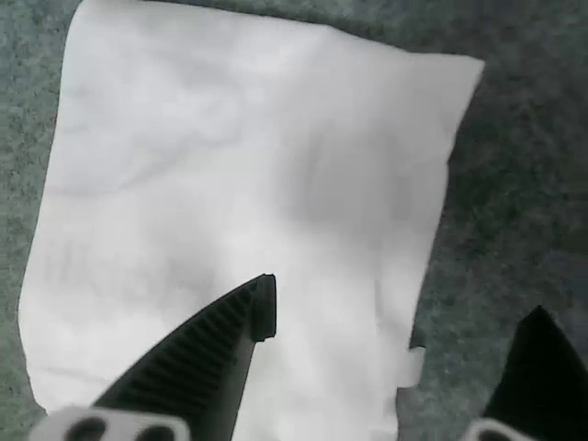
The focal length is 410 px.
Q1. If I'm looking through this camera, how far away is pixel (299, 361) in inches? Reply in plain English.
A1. That's 6.5 in.

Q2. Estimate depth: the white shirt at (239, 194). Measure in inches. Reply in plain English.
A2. I'd estimate 6.7 in.

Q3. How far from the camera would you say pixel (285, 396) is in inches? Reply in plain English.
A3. About 6.6 in.

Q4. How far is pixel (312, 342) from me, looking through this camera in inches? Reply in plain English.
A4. Pixel (312, 342) sits about 6.4 in away.

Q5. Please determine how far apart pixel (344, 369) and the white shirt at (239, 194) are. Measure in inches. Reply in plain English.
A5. Best guess: 3.2 in.

